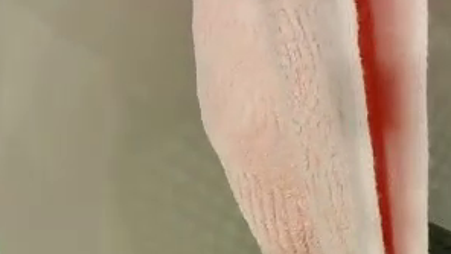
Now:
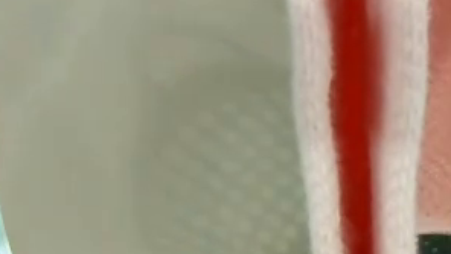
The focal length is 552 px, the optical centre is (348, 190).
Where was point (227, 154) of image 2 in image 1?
[208, 161]
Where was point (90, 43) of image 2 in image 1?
[71, 63]
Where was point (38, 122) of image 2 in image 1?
[25, 143]
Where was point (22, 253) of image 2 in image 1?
out of view
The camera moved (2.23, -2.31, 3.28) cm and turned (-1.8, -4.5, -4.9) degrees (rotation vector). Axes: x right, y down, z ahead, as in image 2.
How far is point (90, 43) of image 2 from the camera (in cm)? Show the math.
Same point in image 1: (71, 63)
Lens distortion: too large to triangulate
Depth ≈ 47.1 cm
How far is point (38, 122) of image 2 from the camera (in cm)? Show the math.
Same point in image 1: (25, 143)
Lens distortion: too large to triangulate
Depth ≈ 48.2 cm
